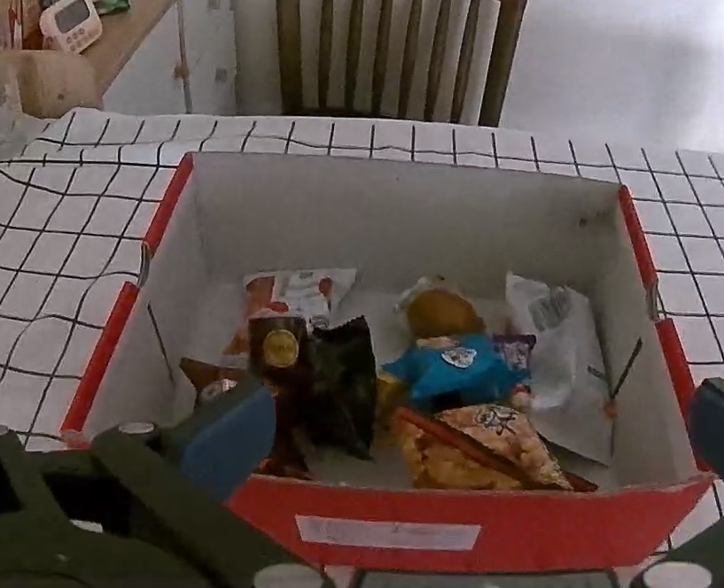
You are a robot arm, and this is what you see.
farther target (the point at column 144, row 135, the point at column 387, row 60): the point at column 387, row 60
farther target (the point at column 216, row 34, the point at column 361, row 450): the point at column 216, row 34
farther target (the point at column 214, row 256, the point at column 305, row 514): the point at column 214, row 256
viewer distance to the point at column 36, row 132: 0.585 m
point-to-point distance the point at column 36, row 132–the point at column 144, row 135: 0.118 m
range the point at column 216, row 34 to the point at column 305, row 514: 0.949 m
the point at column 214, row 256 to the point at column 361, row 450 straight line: 0.184 m
